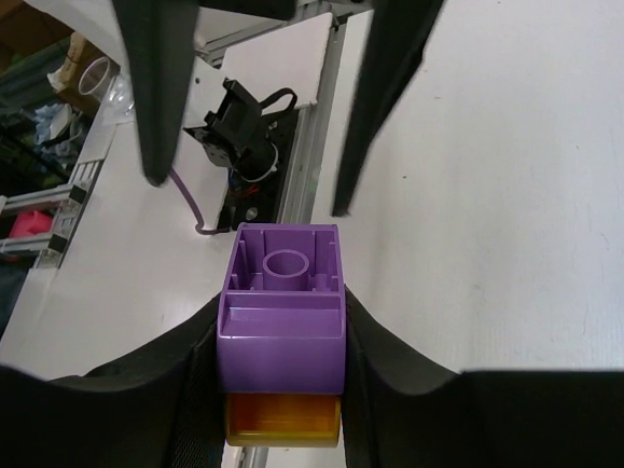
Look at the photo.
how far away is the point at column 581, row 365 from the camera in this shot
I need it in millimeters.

344 mm

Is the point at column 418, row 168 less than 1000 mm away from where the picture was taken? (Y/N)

Y

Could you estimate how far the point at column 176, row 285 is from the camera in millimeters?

611 mm

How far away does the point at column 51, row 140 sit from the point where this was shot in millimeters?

2513 mm

